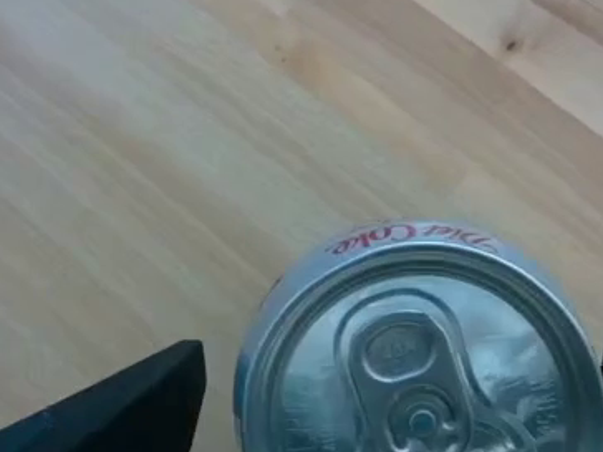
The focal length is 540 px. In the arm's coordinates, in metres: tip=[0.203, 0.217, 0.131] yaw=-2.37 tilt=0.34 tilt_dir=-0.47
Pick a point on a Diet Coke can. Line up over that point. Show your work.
Diet Coke can: pixel (418, 416)
Where the gripper would land: (410, 371)
Gap right in the picture ≈ 0.001 m
Gap up in the picture ≈ -0.004 m
Picture right, in the arm's axes = (cos(yaw), sin(yaw)) = (cos(-2.37), sin(-2.37)) = (-0.717, -0.697)
Picture up, in the arm's axes = (-sin(yaw), cos(yaw)) = (0.697, -0.717)
Move = gap right * picture right + gap up * picture up = 0.001 * (-0.717, -0.697) + (-0.004) * (0.697, -0.717) = (-0.004, 0.002) m
Target = tip + move = (0.203, 0.217) + (-0.004, 0.002) = (0.199, 0.219) m
Length of the move = sqrt((-0.004)^2 + 0.002^2) = 0.004 m
Lined up before the move (within 0.02 m)? 0.004 < 0.02, so yes
